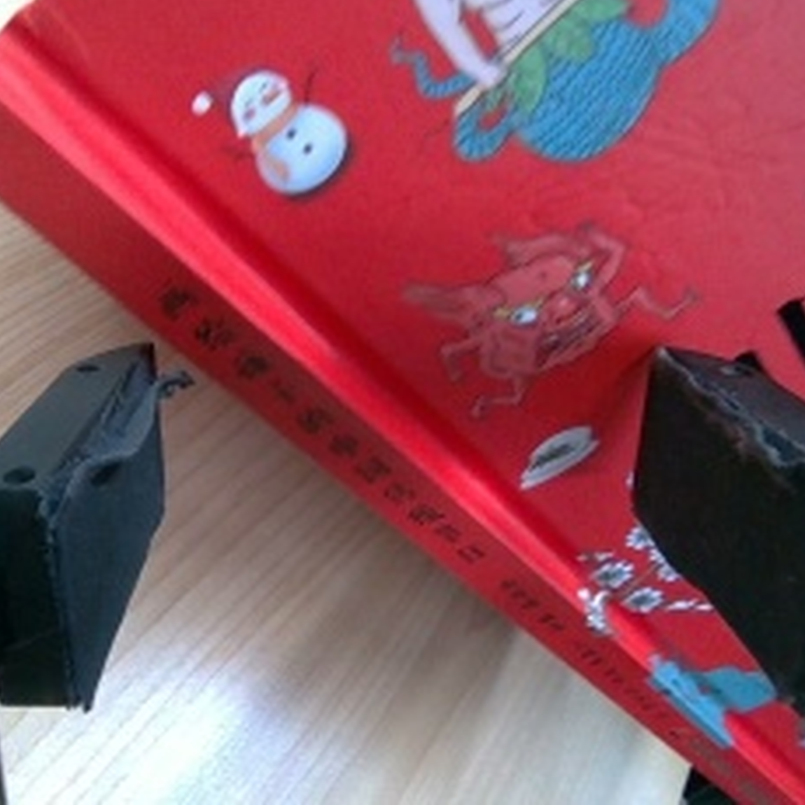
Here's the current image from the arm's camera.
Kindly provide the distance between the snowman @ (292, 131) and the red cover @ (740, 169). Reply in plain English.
Around 2.1 inches.
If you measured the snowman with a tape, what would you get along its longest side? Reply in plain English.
0.5 inches end to end.
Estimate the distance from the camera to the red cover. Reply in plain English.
It's roughly 3.5 inches from the lens.
